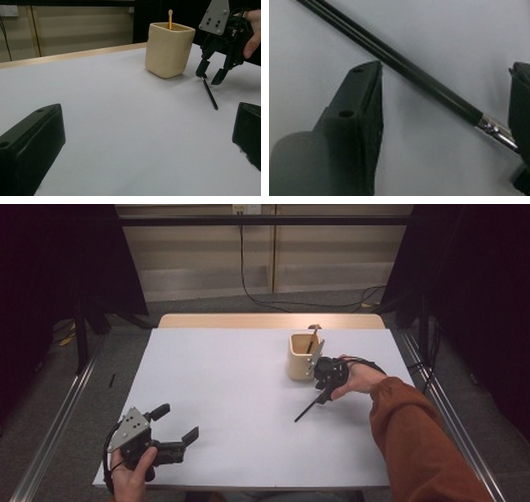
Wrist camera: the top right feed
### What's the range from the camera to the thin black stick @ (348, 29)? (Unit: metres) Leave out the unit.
0.115

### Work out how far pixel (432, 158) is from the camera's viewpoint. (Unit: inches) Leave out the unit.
4.9

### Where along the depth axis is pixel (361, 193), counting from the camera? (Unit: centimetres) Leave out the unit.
7.3

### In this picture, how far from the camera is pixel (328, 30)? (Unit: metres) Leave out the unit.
0.118

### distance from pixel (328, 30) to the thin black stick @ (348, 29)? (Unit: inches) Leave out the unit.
0.3

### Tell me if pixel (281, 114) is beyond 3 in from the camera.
yes

